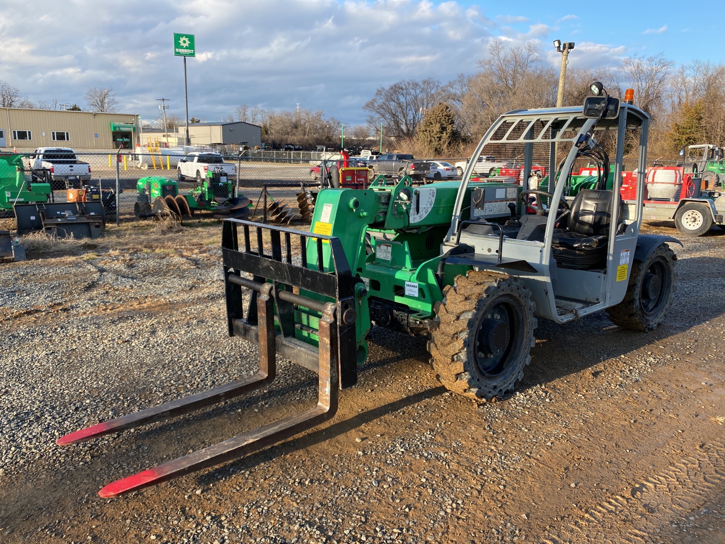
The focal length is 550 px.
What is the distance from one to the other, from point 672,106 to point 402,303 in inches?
2057

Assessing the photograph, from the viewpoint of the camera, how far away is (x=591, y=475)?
3613 millimetres

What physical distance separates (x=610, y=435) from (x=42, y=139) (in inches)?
2296

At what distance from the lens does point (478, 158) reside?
5.52 meters

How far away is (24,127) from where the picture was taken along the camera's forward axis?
5028cm

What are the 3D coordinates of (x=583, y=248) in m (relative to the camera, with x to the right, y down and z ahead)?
(2.19, -0.23, 5.45)

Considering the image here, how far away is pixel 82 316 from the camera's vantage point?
6.74 m

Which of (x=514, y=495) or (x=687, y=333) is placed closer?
(x=514, y=495)

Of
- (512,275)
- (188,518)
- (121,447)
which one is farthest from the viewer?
(512,275)

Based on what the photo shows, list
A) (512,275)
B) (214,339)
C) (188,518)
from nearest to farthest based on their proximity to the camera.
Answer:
(188,518) → (512,275) → (214,339)

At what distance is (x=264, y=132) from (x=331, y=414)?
7927 centimetres

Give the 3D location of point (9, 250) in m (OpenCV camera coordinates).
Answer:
(-6.34, -0.38, 9.87)

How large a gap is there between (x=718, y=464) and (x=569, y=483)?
117 centimetres

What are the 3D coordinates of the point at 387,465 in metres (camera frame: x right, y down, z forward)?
(0.17, 1.29, 3.66)

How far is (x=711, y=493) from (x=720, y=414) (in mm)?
1346

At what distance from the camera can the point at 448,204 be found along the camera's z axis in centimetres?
553

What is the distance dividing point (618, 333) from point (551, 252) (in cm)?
213

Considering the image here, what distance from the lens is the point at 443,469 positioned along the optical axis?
143 inches

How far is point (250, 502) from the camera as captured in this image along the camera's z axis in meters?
3.24

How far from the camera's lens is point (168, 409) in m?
4.00

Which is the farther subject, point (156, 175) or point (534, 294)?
point (156, 175)

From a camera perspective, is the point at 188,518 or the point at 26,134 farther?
the point at 26,134

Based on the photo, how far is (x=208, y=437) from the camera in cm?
395
